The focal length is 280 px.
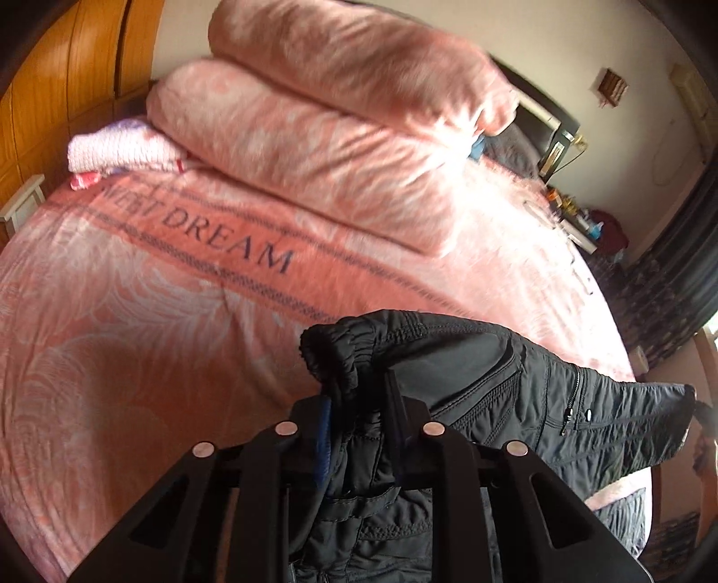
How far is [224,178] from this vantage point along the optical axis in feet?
1.307

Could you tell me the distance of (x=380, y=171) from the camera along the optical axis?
35.8cm

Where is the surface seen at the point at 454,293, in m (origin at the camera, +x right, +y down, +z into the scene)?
(0.151, -0.018, 0.417)

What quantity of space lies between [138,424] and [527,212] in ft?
3.985

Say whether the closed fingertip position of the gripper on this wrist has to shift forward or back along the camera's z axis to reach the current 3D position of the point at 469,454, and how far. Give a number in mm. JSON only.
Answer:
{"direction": "back", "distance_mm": 68}

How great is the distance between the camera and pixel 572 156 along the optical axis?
123.1 centimetres

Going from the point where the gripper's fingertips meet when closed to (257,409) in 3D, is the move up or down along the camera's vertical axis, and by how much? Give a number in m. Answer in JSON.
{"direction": "down", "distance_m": 0.061}

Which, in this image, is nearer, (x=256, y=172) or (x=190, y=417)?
(x=190, y=417)

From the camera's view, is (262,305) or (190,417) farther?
(262,305)

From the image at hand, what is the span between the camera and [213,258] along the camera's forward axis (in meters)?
0.305

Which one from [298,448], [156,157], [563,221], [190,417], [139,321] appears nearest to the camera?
[298,448]

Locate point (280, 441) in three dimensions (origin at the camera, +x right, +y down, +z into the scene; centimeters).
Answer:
(-2.2, 3.9, 6.9)

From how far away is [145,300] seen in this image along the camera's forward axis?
240 mm

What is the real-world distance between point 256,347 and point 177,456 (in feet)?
0.451

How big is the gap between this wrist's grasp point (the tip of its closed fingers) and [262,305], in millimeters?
197

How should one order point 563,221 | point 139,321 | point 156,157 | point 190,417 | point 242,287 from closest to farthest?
point 190,417 < point 139,321 < point 242,287 < point 156,157 < point 563,221

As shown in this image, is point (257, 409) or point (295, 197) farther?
point (295, 197)

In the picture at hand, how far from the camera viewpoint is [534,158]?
1.164m

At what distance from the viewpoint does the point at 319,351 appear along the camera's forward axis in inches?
4.35

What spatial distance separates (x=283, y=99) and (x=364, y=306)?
1.106 ft

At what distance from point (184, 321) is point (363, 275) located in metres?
0.233

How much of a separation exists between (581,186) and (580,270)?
1251mm

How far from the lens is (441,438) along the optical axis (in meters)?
0.070

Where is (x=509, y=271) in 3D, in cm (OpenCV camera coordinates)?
(32.9, -7.4, 53.7)

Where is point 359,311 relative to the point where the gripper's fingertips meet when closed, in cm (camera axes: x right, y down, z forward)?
(0.1, -2.8, 20.1)

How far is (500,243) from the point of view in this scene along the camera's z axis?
60.2 cm

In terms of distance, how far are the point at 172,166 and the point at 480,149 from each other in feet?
3.984
